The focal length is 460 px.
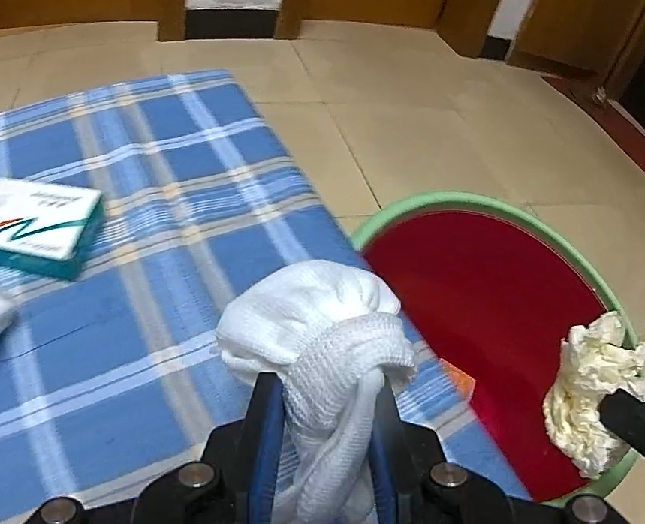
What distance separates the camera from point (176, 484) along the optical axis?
0.070m

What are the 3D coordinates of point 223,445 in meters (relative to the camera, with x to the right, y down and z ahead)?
(-0.020, 0.036, 0.084)

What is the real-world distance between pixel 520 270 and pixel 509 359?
11.4 centimetres

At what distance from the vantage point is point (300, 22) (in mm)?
1628

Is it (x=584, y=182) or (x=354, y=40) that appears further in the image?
(x=354, y=40)

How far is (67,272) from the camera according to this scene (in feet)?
0.673

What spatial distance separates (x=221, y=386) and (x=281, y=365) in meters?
0.089

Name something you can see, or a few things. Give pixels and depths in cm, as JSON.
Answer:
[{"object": "yellow wad", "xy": [597, 365], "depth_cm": 19.7}]

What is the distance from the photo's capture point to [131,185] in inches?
10.20

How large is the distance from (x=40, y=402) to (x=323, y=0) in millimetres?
1999

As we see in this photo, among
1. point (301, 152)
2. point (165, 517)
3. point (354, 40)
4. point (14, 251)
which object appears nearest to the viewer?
point (165, 517)

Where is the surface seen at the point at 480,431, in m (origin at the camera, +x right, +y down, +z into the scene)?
(0.075, 0.081, 0.202)

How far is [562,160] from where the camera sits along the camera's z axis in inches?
59.78

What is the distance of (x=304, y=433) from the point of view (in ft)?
0.363

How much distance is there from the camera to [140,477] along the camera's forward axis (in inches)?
6.35

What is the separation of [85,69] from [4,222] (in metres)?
1.419

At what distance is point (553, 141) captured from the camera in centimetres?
160.2

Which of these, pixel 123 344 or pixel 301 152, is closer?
pixel 123 344
